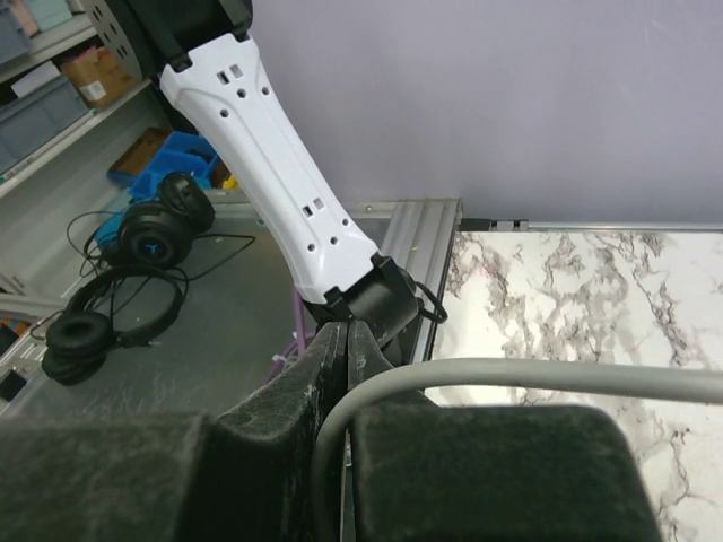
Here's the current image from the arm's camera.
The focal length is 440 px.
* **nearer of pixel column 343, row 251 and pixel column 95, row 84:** Pixel column 343, row 251.
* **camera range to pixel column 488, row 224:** 615mm.
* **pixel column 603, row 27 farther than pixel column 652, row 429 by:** 68mm.
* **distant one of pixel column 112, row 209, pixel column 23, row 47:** Pixel column 112, row 209.
